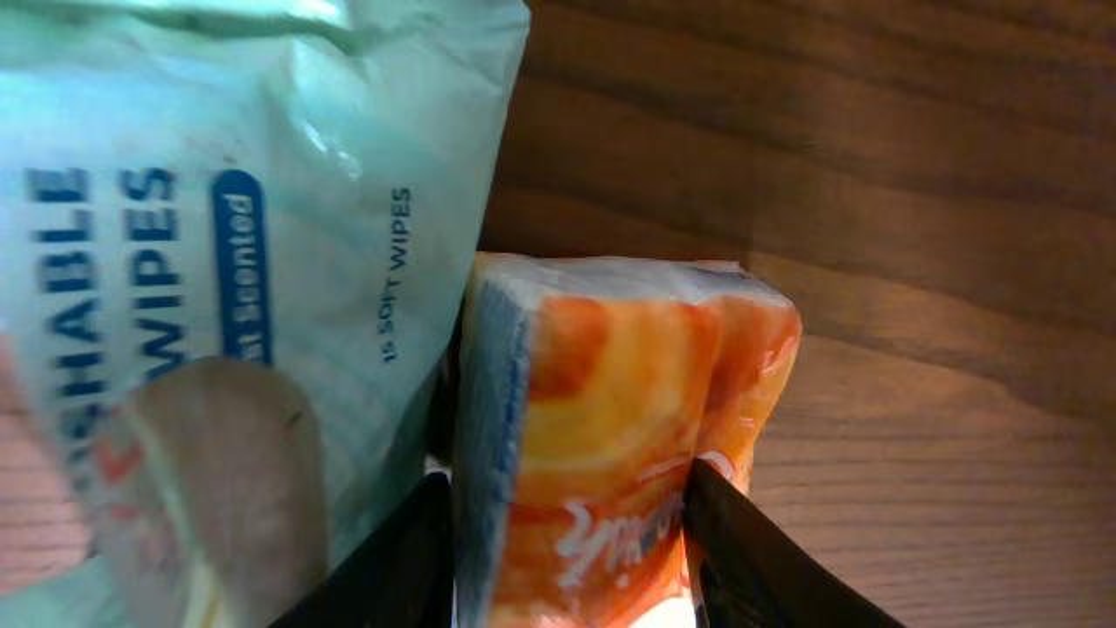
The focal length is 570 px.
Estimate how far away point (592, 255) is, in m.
0.101
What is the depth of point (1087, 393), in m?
0.135
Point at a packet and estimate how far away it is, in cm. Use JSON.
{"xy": [630, 351], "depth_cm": 7.0}
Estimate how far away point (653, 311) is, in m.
0.071
